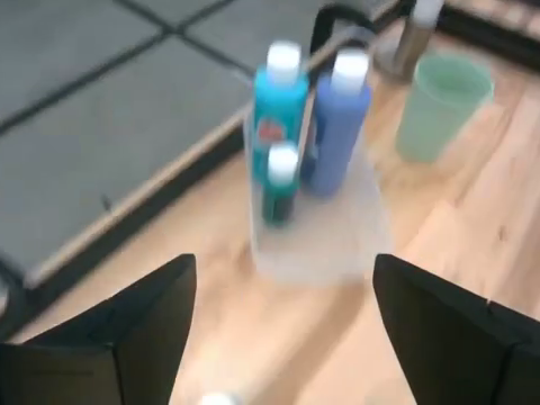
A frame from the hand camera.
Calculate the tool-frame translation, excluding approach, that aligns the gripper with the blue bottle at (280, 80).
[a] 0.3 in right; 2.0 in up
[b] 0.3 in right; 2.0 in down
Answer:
a
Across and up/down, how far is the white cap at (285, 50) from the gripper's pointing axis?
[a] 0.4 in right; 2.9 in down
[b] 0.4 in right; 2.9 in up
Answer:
b
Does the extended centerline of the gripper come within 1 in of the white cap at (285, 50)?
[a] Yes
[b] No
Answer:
b
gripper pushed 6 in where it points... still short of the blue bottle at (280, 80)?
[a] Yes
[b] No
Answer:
a
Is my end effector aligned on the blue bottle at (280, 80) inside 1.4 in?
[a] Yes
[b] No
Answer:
b
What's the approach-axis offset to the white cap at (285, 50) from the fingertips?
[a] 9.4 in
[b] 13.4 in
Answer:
a
